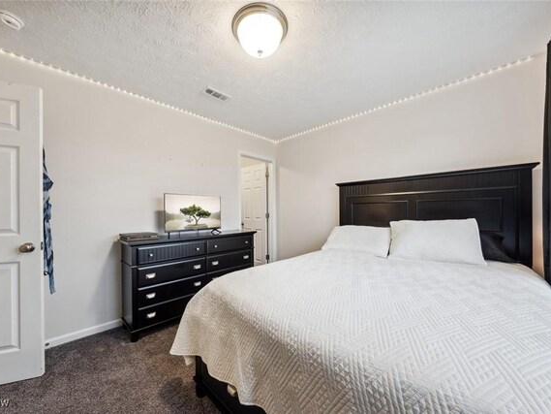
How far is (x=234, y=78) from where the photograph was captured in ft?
6.92

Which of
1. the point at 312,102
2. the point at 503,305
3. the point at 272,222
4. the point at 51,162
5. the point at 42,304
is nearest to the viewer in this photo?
the point at 503,305

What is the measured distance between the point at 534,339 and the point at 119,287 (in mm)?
2943

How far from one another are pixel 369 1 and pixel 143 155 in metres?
2.42

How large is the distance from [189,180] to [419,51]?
8.76ft

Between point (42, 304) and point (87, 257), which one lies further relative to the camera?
point (87, 257)

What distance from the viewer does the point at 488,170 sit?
2.13 m

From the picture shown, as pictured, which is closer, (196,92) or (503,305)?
(503,305)

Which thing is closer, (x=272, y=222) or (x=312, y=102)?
(x=312, y=102)

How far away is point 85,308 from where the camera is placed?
2048mm

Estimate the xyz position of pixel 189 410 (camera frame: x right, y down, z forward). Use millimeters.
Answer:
(-519, 1215, 1297)

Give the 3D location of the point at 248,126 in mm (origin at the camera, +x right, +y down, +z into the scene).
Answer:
(-424, -1221, 3353)

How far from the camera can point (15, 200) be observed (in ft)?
4.88

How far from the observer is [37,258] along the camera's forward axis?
5.01 ft

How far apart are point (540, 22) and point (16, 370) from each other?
14.4ft

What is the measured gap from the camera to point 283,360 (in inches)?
33.3

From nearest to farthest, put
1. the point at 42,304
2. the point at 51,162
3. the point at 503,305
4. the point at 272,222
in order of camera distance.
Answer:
1. the point at 503,305
2. the point at 42,304
3. the point at 51,162
4. the point at 272,222

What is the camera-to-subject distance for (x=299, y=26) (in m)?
1.53

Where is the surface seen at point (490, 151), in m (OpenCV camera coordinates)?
(2.03, -0.52, 2.21)

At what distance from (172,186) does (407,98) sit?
9.69ft

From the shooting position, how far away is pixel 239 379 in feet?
3.21

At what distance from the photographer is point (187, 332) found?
1.36 metres

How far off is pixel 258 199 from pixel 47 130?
9.88ft
